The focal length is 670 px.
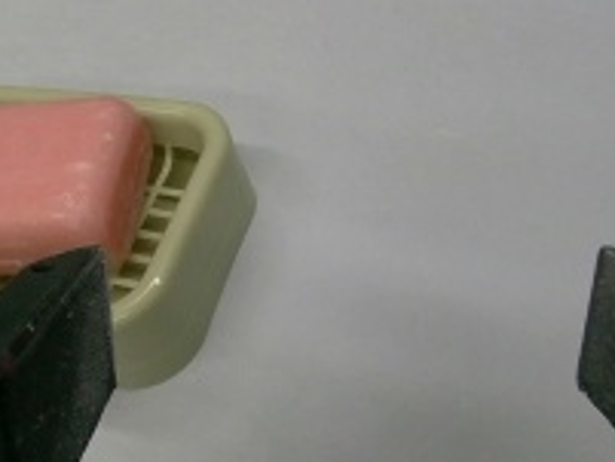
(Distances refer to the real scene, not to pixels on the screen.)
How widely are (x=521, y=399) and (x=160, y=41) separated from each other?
0.21 m

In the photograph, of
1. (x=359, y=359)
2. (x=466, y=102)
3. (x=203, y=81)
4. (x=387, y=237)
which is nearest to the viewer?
(x=359, y=359)

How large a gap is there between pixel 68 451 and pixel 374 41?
219mm

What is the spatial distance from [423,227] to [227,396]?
80 mm

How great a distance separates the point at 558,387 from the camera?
0.18 m

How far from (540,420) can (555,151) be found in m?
0.09

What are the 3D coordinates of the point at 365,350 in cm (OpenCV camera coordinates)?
(1.7, 3.4, 19.0)

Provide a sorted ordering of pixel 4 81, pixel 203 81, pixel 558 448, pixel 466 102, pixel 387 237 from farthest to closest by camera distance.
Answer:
pixel 4 81
pixel 203 81
pixel 466 102
pixel 387 237
pixel 558 448

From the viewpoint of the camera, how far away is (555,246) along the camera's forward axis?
20.1 cm

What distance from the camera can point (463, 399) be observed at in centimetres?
17.8

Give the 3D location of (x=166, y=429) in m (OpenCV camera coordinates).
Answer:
(-0.040, 0.056, 0.184)

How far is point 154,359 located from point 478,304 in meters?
0.09

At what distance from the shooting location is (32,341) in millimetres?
73

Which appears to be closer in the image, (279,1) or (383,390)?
(383,390)

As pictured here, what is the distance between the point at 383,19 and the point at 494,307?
136 mm

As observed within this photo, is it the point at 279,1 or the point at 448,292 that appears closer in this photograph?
the point at 448,292

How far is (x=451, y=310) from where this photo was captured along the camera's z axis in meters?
0.19

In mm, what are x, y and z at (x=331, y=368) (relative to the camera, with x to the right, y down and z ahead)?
(7, 39, 188)

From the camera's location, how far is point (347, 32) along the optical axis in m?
0.27

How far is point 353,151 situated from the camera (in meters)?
0.23

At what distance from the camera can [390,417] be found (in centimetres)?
17.7

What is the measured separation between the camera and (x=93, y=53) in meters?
0.29

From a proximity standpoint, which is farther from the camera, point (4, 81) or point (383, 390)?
point (4, 81)
